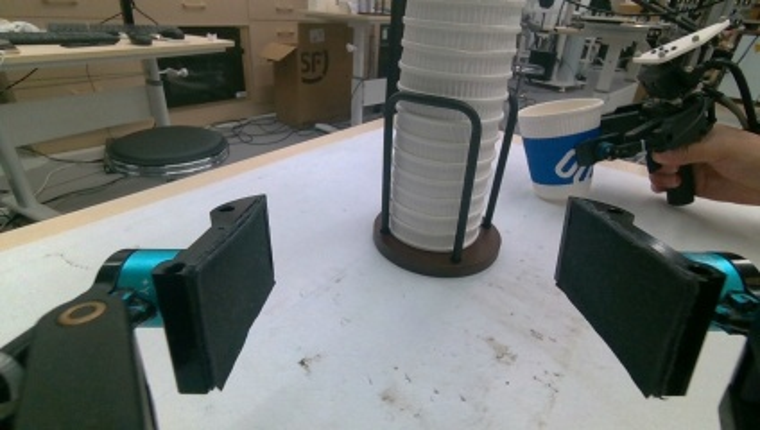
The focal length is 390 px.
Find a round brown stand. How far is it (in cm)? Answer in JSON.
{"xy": [429, 264], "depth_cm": 29.1}
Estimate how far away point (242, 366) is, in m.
0.214
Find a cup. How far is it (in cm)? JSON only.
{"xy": [558, 122], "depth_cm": 37.8}
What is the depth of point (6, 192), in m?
1.531
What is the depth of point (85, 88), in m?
1.802
